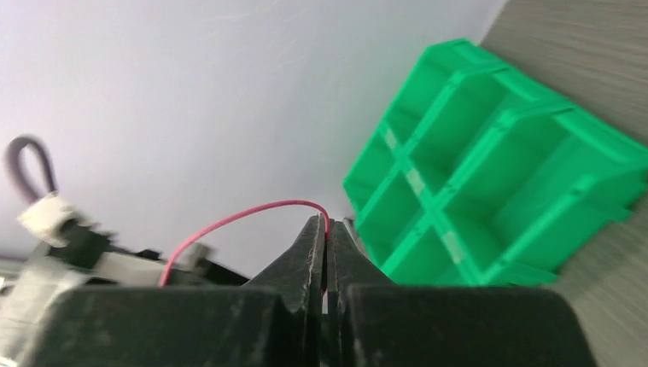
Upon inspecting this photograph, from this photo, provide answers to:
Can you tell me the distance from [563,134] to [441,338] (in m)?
0.446

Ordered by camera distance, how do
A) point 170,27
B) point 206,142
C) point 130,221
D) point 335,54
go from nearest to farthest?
point 170,27
point 335,54
point 206,142
point 130,221

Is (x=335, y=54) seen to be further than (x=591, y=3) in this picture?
Yes

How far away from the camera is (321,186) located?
2.513ft

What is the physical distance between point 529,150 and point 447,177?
0.144 metres

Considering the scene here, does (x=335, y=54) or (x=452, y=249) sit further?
(x=335, y=54)

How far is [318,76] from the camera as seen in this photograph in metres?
0.644

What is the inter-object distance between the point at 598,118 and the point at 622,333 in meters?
0.211

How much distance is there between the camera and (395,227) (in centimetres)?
60.9

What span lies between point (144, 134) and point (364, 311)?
69.8cm

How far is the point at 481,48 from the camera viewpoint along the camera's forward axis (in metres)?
0.571

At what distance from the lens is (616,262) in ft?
1.060

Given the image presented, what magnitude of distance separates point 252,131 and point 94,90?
257 millimetres

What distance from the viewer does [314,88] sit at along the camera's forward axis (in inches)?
25.74

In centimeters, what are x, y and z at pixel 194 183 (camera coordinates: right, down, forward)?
(-24.8, -0.1, 71.2)

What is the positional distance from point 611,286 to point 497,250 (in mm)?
113

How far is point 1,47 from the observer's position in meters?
0.550

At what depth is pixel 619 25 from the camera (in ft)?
1.262

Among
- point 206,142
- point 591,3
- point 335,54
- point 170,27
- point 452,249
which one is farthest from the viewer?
point 206,142

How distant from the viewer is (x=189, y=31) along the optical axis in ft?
1.882

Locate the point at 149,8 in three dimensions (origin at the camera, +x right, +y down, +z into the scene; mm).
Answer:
(-258, -260, 549)

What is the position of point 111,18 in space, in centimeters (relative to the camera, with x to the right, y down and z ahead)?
(-31.4, -24.4, 54.9)

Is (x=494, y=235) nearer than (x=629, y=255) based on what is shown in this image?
No
